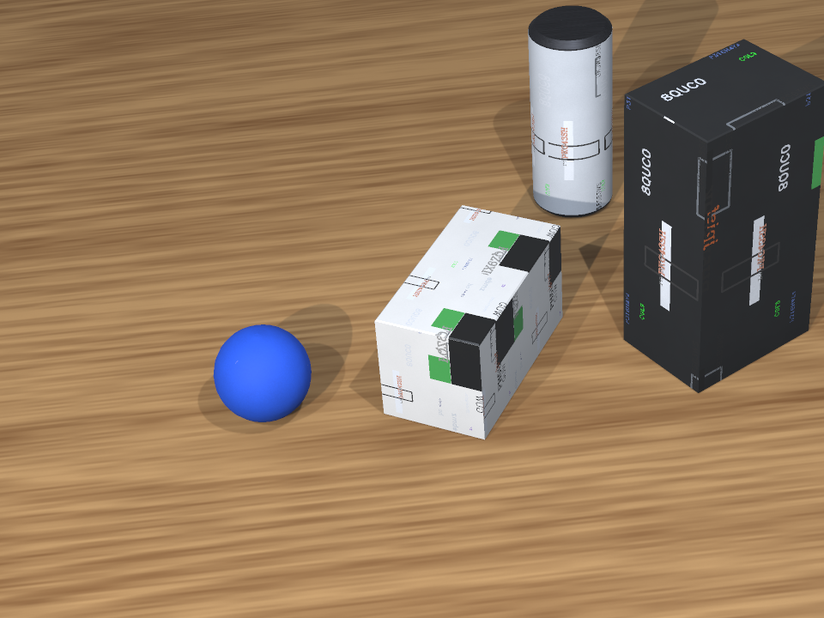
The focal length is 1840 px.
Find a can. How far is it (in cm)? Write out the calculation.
Pixel: (572, 110)
Edges: (530, 111), (612, 111)
Size in the image = 612 - 530 = 82 px
Actual size ≈ 5.2 cm
Distance = focal length · actual size / size in the image = 1840 · 5.2 / 82 = 116.7 cm
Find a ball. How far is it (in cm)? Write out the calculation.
Pixel: (262, 373)
Edges: (214, 373), (311, 373)
Size in the image = 311 - 214 = 97 px
Actual size ≈ 5.6 cm
Distance = focal length · actual size / size in the image = 1840 · 5.6 / 97 = 106.2 cm
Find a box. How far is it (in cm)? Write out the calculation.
Pixel: (470, 321)
Edges: (405, 418), (531, 220)
Size in the image = √((531 - 405)² + (418 - 220)²) = 235 px
Actual size ≈ 14.2 cm
Distance = focal length · actual size / size in the image = 1840 · 14.2 / 235 = 111.2 cm
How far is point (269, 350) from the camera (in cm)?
104.7
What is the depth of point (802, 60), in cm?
136.3
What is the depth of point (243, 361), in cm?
104.6
